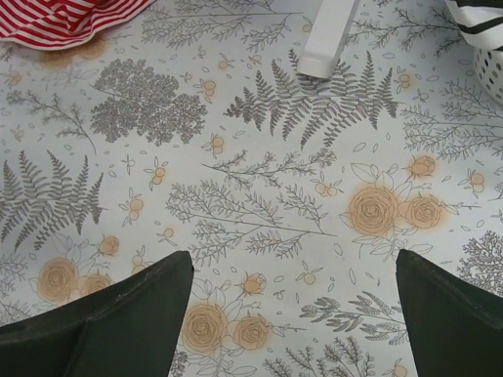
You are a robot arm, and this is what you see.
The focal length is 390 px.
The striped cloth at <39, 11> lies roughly 42.3 cm from the fingertips.
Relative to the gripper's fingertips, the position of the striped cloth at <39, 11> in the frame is higher.
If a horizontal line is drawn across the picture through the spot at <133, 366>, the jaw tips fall above it.
